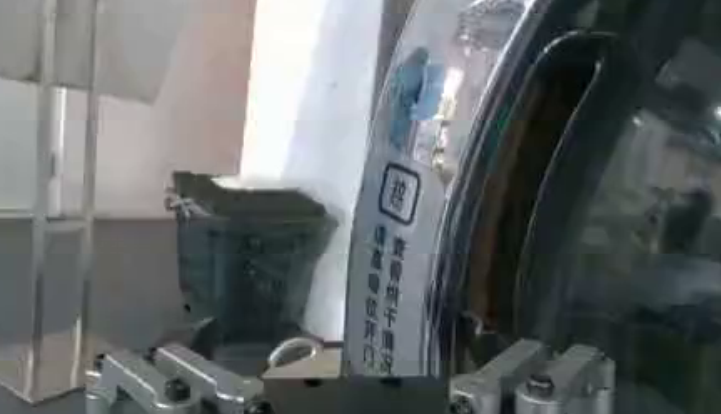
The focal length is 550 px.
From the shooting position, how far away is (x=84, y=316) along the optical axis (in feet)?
4.30

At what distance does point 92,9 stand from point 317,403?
4.509ft

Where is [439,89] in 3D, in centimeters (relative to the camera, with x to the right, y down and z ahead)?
(3.1, -4.7, 22.6)

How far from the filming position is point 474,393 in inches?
5.60

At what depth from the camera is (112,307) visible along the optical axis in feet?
5.65

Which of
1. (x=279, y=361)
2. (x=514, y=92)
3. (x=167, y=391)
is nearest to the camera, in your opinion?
(x=167, y=391)

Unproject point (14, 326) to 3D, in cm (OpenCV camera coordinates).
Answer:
(-98.4, 33.9, 149.2)

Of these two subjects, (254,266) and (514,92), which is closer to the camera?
(514,92)

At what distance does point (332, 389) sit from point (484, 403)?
1.62 inches

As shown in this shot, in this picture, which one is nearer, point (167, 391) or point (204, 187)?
point (167, 391)

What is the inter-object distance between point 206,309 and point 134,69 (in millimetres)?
679

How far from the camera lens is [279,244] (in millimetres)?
1500

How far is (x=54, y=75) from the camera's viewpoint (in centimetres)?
122.5

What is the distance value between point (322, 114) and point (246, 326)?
0.66 m

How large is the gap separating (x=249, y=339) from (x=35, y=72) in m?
0.86

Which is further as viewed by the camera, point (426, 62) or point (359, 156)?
point (359, 156)

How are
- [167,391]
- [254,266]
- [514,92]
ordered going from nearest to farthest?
[167,391]
[514,92]
[254,266]

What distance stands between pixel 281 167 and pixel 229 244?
469 millimetres

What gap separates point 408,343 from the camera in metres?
0.24

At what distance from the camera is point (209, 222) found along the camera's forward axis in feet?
4.66

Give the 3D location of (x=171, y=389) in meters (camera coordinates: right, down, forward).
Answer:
(-0.047, 0.045, 0.132)

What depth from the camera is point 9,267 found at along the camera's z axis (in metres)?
2.06

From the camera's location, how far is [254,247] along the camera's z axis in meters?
1.45
